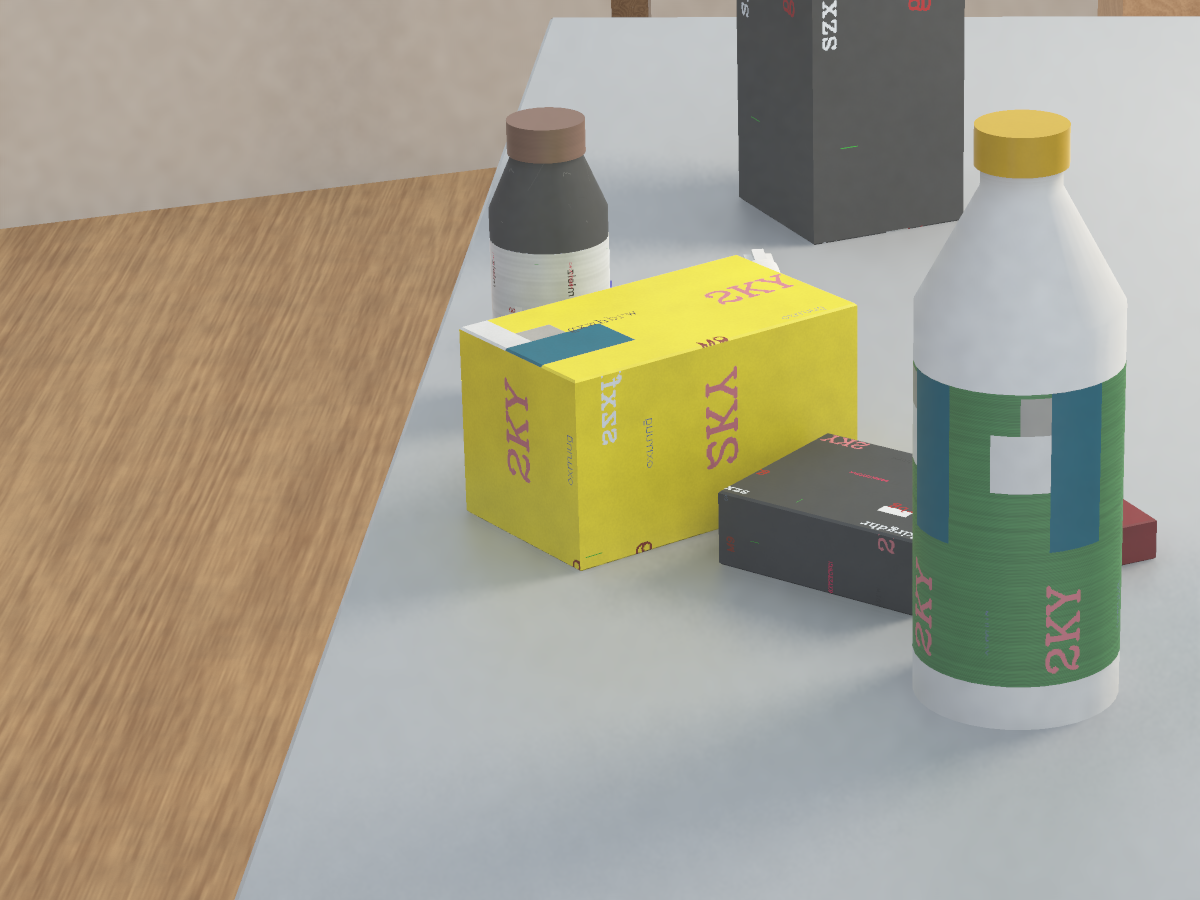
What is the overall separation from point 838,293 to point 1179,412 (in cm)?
19.0

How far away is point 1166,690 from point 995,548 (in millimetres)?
90

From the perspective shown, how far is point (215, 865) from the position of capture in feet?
9.658

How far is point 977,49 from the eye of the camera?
80.17 inches

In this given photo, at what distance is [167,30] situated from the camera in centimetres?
428.4

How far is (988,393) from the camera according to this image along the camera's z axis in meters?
1.274

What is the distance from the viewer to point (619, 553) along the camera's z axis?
1.449 m

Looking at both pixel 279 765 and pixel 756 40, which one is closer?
pixel 756 40

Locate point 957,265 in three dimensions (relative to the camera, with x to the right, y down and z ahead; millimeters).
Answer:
(111, -57, 1278)

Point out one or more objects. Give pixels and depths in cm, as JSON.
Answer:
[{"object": "box", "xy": [648, 404], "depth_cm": 143.8}]

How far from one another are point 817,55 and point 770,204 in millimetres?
88

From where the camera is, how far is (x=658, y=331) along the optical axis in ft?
4.788

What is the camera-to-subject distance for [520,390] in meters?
1.445

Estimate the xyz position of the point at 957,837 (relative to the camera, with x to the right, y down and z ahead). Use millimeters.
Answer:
(108, 117, 1246)

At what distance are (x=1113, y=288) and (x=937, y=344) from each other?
5.8 centimetres

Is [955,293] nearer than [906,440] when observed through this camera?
Yes

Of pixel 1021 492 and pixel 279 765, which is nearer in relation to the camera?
pixel 1021 492

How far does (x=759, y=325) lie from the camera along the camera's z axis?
1.463 m
